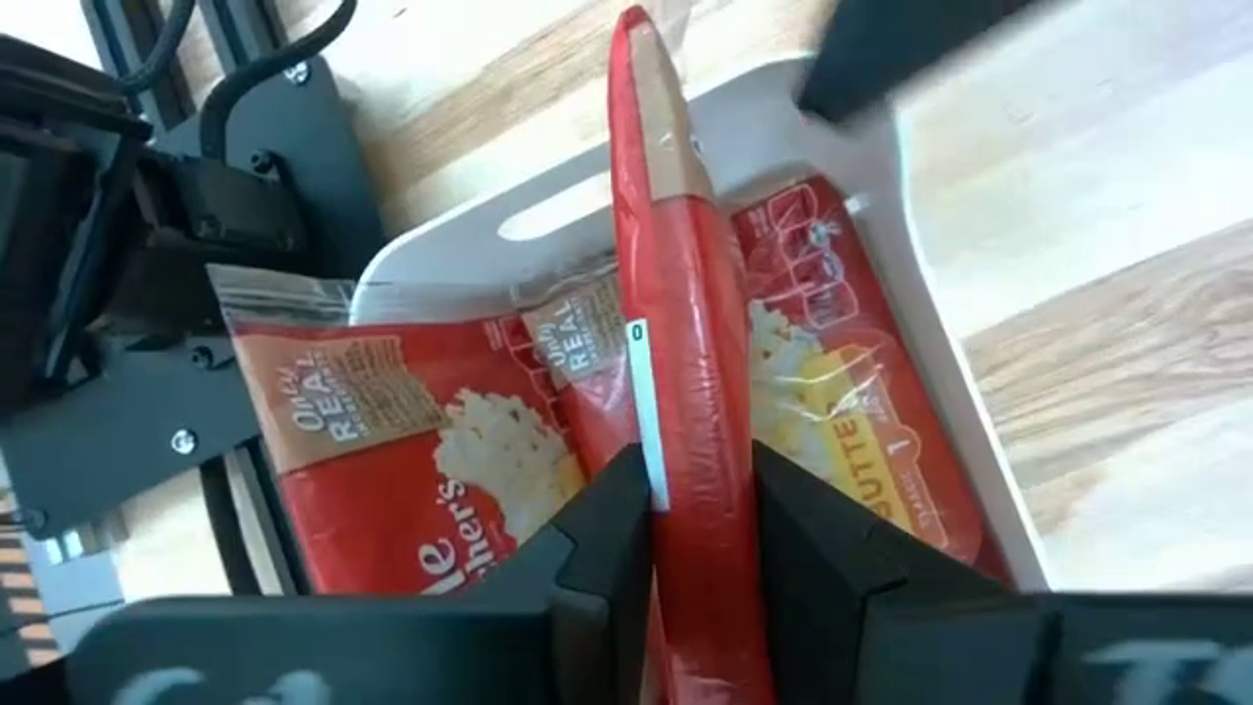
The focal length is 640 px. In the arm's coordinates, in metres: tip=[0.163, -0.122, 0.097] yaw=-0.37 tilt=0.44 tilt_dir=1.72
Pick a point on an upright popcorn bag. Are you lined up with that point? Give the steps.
Upright popcorn bag: at (674, 373)
Where the gripper would land: (690, 467)
Offset right in the picture ≈ 0.001 m
Offset up in the picture ≈ 0.017 m
Picture right, in the arm's axes = (cos(yaw), sin(yaw)) = (cos(-0.37), sin(-0.37)) = (0.932, -0.362)
Picture up, in the arm's axes = (-sin(yaw), cos(yaw)) = (0.362, 0.932)
Move = offset right · picture right + offset up · picture up = 0.001 · (0.932, -0.362) + 0.017 · (0.362, 0.932) = (0.007, 0.015) m
Target = tip + move = (0.163, -0.122) + (0.007, 0.015) = (0.170, -0.107) m
Length of the move = √(0.007² + 0.015²) = 0.017 m
Lined up (within 0.02 m)? 0.017 < 0.02, so yes
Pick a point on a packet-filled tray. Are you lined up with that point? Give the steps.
Packet-filled tray: at (838, 302)
Where the gripper would land: (690, 467)
Offset right in the picture ≈ 0.031 m
Offset up in the picture ≈ 0.038 m
Picture right, in the arm's axes = (cos(yaw), sin(yaw)) = (cos(-0.37), sin(-0.37)) = (0.932, -0.362)
Picture up, in the arm's axes = (-sin(yaw), cos(yaw)) = (0.362, 0.932)
Move = offset right · picture right + offset up · picture up = 0.031 · (0.932, -0.362) + 0.038 · (0.362, 0.932) = (0.043, 0.024) m
Target = tip + move = (0.163, -0.122) + (0.043, 0.024) = (0.206, -0.098) m
Length of the move = √(0.043² + 0.024²) = 0.049 m
Lined up (within 0.02 m)? 0.049 ≥ 0.02, so no
